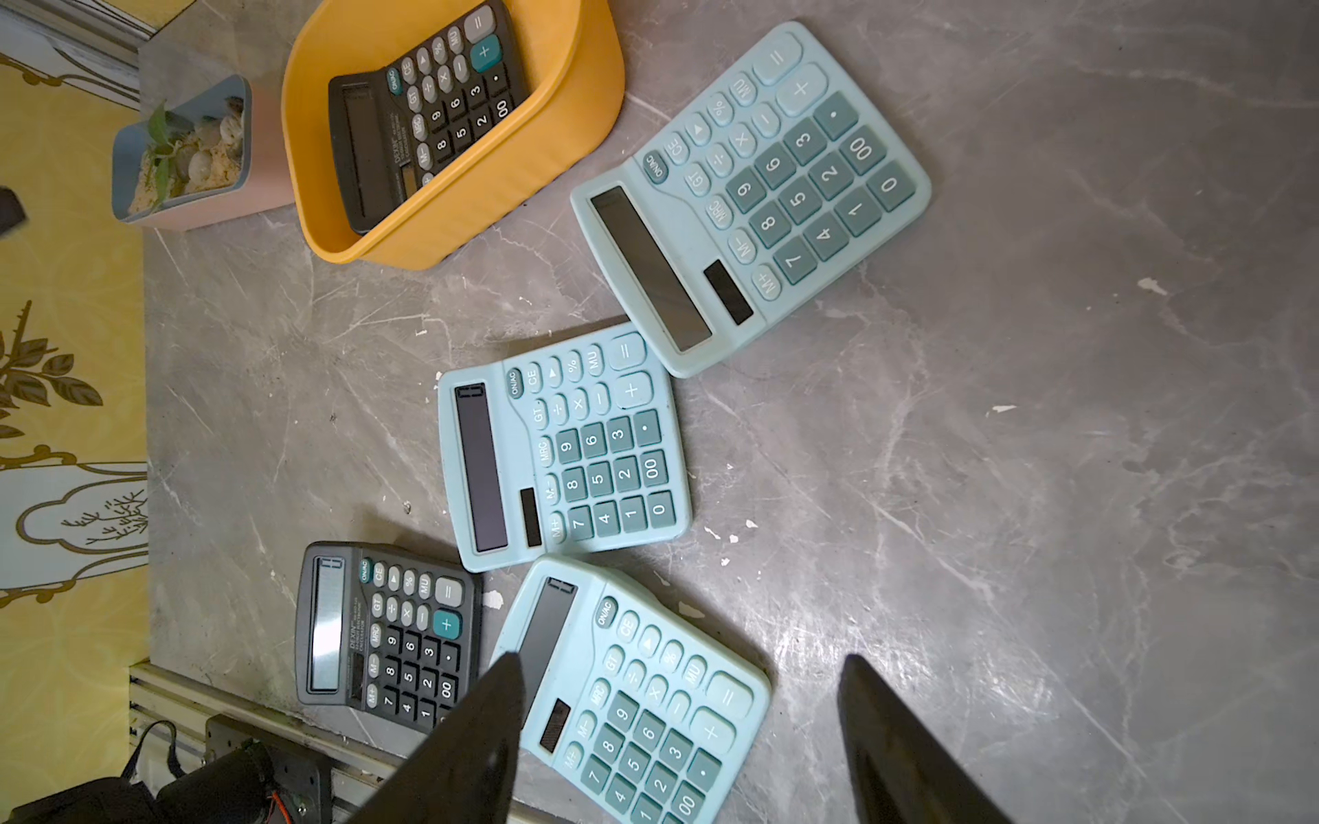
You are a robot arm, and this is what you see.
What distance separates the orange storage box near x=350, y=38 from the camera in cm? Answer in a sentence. The image puts the orange storage box near x=350, y=38 at a depth of 32.5 cm.
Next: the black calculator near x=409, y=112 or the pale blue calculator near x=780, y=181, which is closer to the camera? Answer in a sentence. The black calculator near x=409, y=112 and the pale blue calculator near x=780, y=181 differ in depth, and the closer of them is the pale blue calculator.
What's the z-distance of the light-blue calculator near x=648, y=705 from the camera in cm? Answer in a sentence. Measured from the camera, the light-blue calculator near x=648, y=705 is 26.0 cm away.
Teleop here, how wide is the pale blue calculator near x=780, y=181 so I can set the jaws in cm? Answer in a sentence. Edge to edge, the pale blue calculator near x=780, y=181 spans 15.3 cm.
